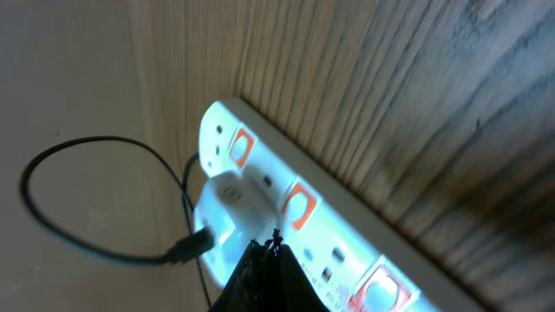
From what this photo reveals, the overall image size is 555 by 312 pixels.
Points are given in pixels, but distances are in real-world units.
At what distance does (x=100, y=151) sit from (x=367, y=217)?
47.0cm

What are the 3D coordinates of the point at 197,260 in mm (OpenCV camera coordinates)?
(-114, 155, 410)

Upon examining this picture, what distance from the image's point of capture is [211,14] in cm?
20.3

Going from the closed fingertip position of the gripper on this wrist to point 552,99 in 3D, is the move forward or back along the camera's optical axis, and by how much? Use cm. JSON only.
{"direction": "back", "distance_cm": 1.7}

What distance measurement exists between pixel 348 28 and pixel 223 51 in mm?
110

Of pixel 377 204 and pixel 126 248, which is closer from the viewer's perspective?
pixel 377 204

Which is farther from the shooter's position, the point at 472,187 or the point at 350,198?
the point at 350,198

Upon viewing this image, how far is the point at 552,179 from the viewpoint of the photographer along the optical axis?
0.269 ft

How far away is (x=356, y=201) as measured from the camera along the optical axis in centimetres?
13.9

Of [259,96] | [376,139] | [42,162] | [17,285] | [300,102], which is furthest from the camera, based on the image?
[17,285]

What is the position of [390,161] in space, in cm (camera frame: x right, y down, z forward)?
(5.0, 0.3, 12.2)

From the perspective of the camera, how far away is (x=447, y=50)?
0.094 metres

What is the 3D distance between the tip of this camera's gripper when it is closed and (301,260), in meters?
0.057

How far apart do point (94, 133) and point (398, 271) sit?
470mm

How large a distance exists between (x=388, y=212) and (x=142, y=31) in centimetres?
33.8

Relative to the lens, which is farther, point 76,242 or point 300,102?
point 76,242

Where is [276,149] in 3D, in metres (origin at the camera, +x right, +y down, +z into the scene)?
(0.001, -0.003, 0.161)

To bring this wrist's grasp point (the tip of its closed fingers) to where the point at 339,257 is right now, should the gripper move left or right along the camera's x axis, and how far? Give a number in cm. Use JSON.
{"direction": "right", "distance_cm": 3.0}

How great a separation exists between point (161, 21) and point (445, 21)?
26.7cm

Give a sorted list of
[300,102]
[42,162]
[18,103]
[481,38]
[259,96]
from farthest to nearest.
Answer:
1. [42,162]
2. [18,103]
3. [259,96]
4. [300,102]
5. [481,38]

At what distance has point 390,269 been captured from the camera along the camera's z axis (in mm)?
115

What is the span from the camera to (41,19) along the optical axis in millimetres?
316

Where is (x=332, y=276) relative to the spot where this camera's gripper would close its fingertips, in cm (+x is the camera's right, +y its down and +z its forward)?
(2.7, 2.3, 3.8)

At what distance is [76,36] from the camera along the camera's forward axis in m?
0.345

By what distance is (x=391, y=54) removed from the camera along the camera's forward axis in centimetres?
10.9

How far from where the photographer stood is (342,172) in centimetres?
14.5

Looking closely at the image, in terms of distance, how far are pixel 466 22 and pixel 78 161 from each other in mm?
528
